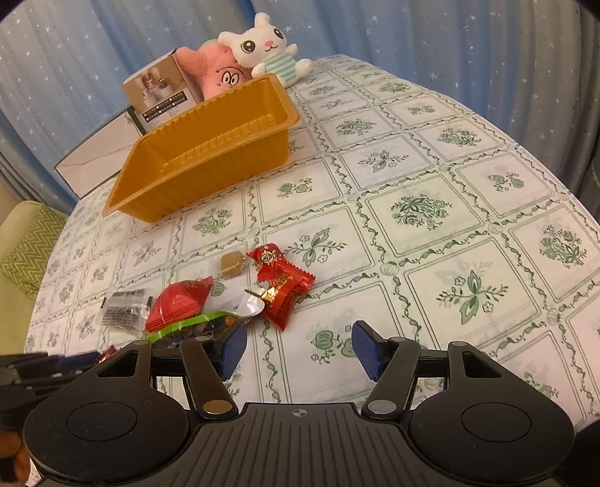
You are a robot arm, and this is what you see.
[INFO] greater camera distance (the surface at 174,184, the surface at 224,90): The surface at 224,90
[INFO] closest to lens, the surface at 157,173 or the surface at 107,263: The surface at 107,263
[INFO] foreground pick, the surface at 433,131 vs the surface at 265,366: The surface at 265,366
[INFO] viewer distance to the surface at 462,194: 218 mm
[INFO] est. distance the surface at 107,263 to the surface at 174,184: 164 mm
